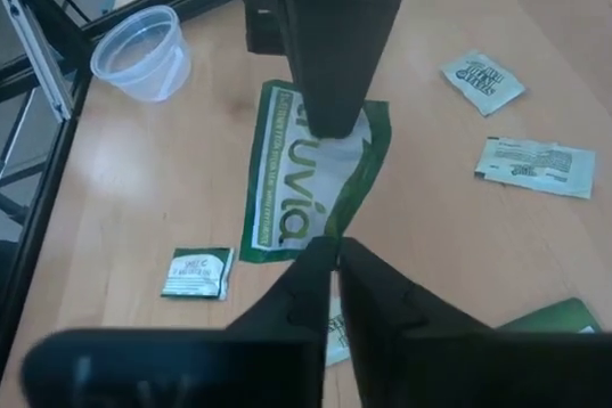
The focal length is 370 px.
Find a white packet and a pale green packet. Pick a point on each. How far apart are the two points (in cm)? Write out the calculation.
White packet: at (551, 168), depth ~ 22.4 cm
Pale green packet: at (312, 174), depth ~ 10.7 cm
Difference in the image plane ~ 15.2 cm
Depth difference = 22.4 - 10.7 = 11.7 cm
Distance = sqrt(difference in the image plane**2 + depth difference**2) = sqrt(15.2**2 + 11.7**2) = 19.2 cm
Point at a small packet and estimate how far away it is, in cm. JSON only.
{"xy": [489, 87], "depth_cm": 26.8}
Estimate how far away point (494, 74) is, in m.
0.272
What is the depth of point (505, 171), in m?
0.234
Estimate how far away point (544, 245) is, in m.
0.205
